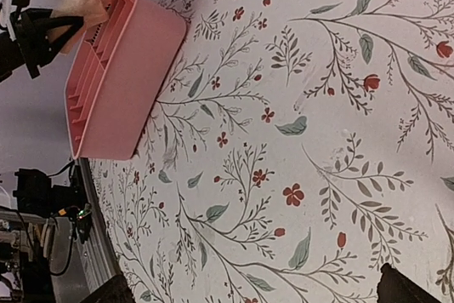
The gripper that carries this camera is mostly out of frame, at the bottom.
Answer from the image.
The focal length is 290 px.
Query: Looking through the gripper camera, what's the vertical distance between the gripper's aim line and the pink divided plastic tray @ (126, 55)? Measure in centimetres. A rough figure will do. Answer in a sentence.
Result: In the end effector frame, the vertical misalignment between the approach axis and the pink divided plastic tray is 5 cm up.
Query: How far must the end effector move forward until its tips are level with the pink divided plastic tray? Measure in centimetres. A rough figure will do. Answer in a sentence.
Result: The forward distance from the fingertips along the gripper's axis to the pink divided plastic tray is 27 cm.
Query: Does the end effector need a leftward or rightward shift to align with the pink divided plastic tray? Answer in a sentence.
Result: For alignment with the pink divided plastic tray, the direction of travel is left.
